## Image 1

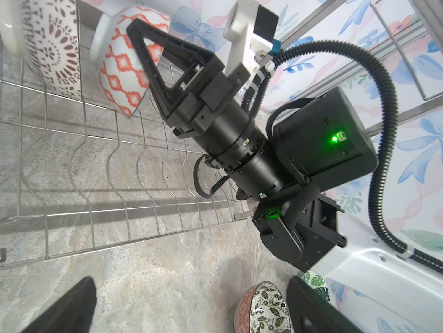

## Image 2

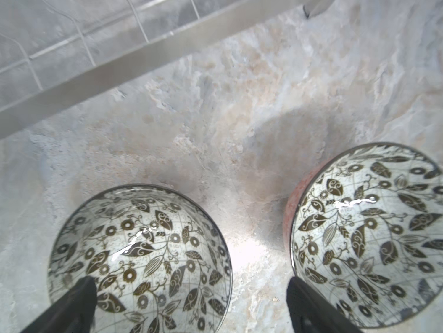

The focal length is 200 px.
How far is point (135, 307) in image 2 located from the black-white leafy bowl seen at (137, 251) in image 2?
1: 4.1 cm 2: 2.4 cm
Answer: 1: 4.1 cm
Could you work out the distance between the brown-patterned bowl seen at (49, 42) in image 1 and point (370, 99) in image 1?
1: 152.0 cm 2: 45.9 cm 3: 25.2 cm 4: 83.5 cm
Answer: 4: 83.5 cm
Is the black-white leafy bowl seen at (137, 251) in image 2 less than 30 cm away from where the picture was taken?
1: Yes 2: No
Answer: 1: Yes
